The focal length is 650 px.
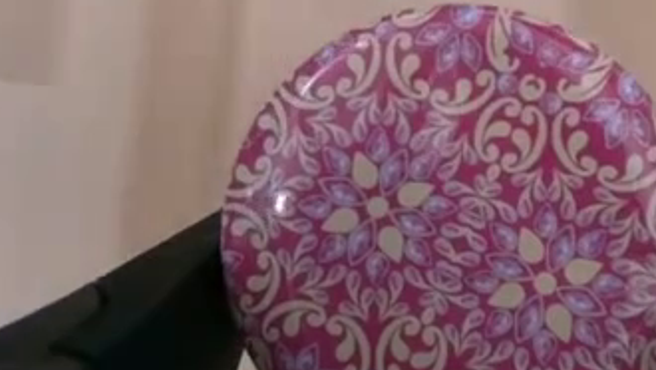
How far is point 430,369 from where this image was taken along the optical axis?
0.079 meters

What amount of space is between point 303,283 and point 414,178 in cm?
1.9

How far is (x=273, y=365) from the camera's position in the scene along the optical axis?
0.084 meters

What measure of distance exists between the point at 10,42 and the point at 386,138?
131mm

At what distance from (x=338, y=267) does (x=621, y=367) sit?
36 millimetres

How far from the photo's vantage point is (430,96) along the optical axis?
7.8cm

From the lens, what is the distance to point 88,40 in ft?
0.564

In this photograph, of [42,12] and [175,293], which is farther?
[42,12]

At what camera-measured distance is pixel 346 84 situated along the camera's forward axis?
0.079 m

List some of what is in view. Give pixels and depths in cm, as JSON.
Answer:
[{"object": "pink patterned round puck", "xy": [462, 235], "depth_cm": 7.8}]

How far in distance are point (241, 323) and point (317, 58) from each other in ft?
0.114

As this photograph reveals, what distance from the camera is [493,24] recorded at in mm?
77

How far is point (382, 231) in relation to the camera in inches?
3.13

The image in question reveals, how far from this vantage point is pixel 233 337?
0.314 ft

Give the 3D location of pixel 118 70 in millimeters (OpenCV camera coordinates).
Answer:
(-54, -30, 173)

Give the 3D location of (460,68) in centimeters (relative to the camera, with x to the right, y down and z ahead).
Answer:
(1.6, -1.4, 7.7)

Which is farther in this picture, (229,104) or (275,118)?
(229,104)

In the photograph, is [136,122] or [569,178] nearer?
[569,178]
